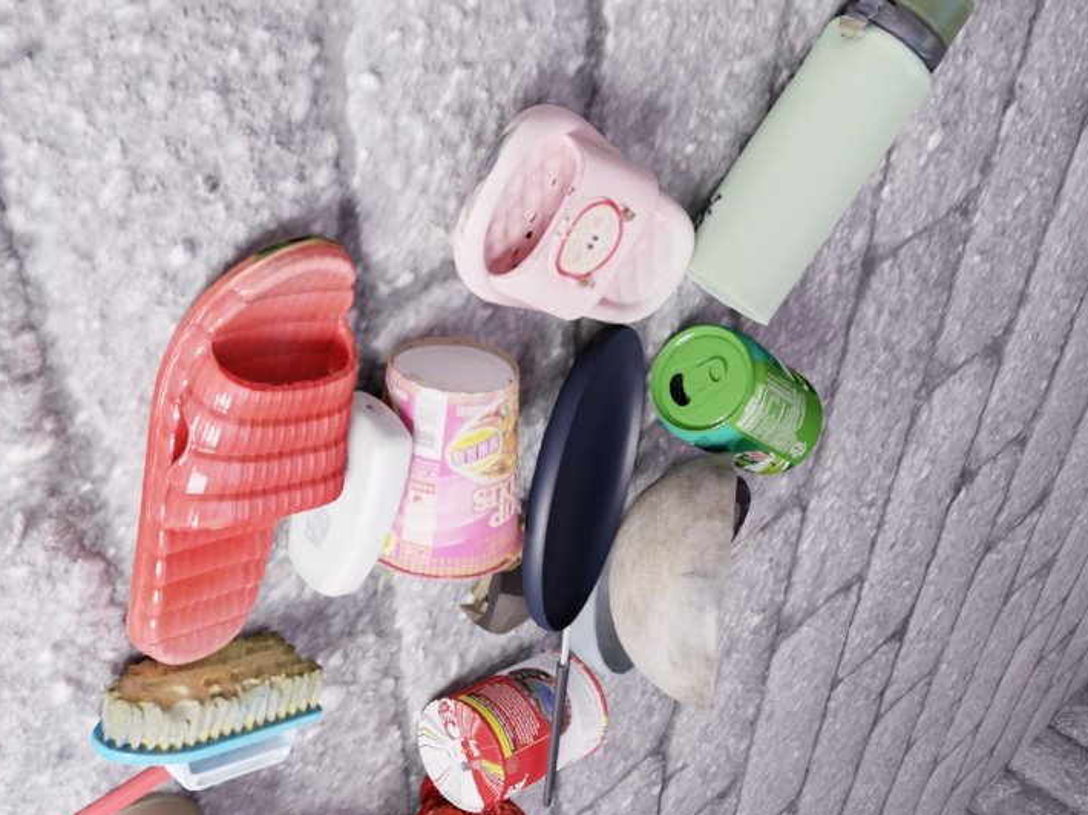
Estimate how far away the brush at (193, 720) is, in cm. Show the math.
Edge pixels: (91, 742), (323, 687)
True size parallel to the image plane: about 13.2 cm
Size in pixels = sqrt((323 - 91)^2 + (742 - 687)^2) = 238 px
Focal length: about 1410 px
Distance = focal length * true size / size in pixels = 1410 * 13.2 / 238 = 78.2 cm
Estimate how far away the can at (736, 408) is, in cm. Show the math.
Edge pixels: (656, 358), (819, 439)
True size parallel to the image plane: about 13.0 cm
Size in pixels = sqrt((819 - 656)^2 + (439 - 358)^2) = 182 px
Distance = focal length * true size / size in pixels = 1410 * 13.0 / 182 = 100.7 cm
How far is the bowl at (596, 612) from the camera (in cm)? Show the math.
Edge pixels: (610, 552), (632, 668)
True size parallel to the image plane: about 8.9 cm
Size in pixels = sqrt((632 - 610)^2 + (668 - 552)^2) = 118 px
Distance = focal length * true size / size in pixels = 1410 * 8.9 / 118 = 106.3 cm
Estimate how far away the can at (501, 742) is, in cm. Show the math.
Edge pixels: (426, 774), (601, 686)
True size parallel to the image plane: about 14.5 cm
Size in pixels = sqrt((601 - 426)^2 + (774 - 686)^2) = 196 px
Distance = focal length * true size / size in pixels = 1410 * 14.5 / 196 = 104.3 cm
